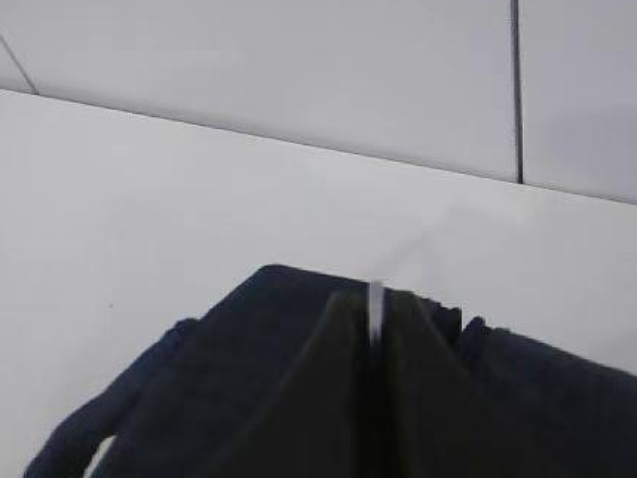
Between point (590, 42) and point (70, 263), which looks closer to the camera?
point (590, 42)

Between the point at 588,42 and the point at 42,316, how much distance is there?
33.0cm

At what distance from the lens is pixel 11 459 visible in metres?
0.38

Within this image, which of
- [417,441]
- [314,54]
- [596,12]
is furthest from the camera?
[314,54]

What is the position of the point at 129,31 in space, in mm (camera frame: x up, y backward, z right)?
(132, -468, -119)

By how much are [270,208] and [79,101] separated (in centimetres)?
21.6

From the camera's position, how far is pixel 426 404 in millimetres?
85

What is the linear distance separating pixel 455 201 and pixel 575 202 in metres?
0.07

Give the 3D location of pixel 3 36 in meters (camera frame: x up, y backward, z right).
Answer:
(0.148, -0.546, -0.228)

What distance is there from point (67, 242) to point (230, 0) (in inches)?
7.22

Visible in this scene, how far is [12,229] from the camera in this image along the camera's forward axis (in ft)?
1.60

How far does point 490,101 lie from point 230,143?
19.2 centimetres

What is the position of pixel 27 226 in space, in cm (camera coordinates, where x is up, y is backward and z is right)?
(0.9, -48.8, -18.6)

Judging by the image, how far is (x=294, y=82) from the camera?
0.43 m

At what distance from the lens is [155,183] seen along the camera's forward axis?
1.591ft

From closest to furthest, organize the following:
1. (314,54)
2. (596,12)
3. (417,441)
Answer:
(417,441), (596,12), (314,54)

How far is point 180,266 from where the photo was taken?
1.425 ft

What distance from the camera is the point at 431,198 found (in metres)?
0.42

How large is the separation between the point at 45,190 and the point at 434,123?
0.27 metres

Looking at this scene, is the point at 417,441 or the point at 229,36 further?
the point at 229,36

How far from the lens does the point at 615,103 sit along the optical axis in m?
0.34

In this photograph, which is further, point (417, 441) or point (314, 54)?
point (314, 54)

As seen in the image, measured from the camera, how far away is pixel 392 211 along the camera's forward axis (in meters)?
0.42
